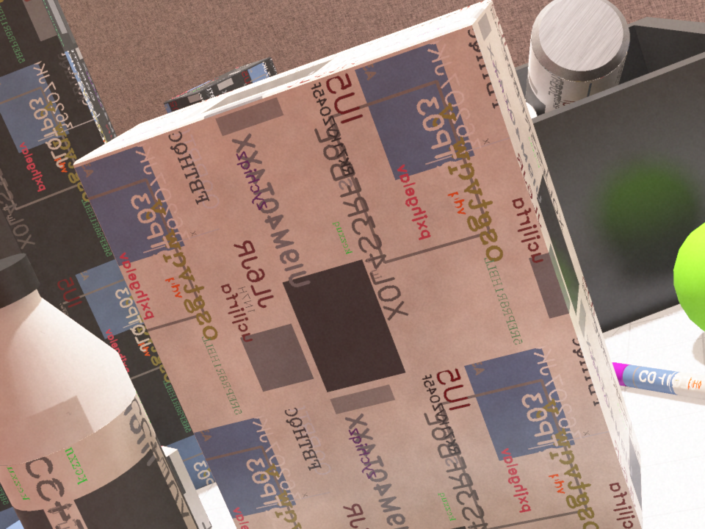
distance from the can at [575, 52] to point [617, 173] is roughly 75 millimeters
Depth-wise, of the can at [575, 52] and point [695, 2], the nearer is the can at [575, 52].
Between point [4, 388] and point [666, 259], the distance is 345 millimeters.
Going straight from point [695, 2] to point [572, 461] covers 2925 millimeters.
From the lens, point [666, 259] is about 585 millimeters away.
